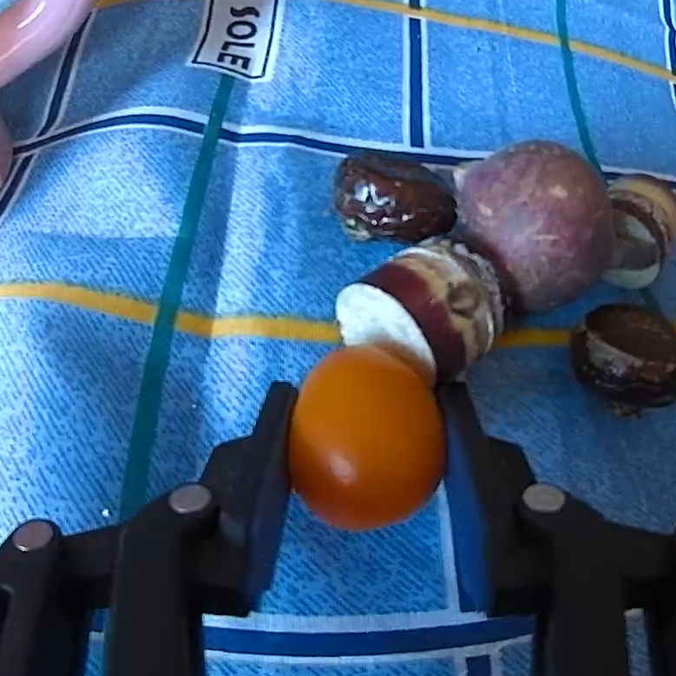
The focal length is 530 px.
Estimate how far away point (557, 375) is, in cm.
14.2
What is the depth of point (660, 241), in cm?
15.0
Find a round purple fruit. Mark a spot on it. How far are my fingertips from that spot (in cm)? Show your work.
Where the fingertips would meet: at (365, 402), depth ≈ 13.1 cm
Round purple fruit: at (534, 223), depth ≈ 12.8 cm
Ahead = object depth - fingertip depth = 12.8 - 13.1 = -0.3 cm
Right of the fingertips ≈ 4.2 cm
Down from the fingertips ≈ -4.5 cm
Total distance = sqrt(ahead^2 + right^2 + down^2) = sqrt((-0.3)^2 + 4.2^2 + (-4.5)^2) = 6.2 cm
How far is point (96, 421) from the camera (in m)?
0.109
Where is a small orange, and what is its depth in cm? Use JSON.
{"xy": [366, 439], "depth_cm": 9.3}
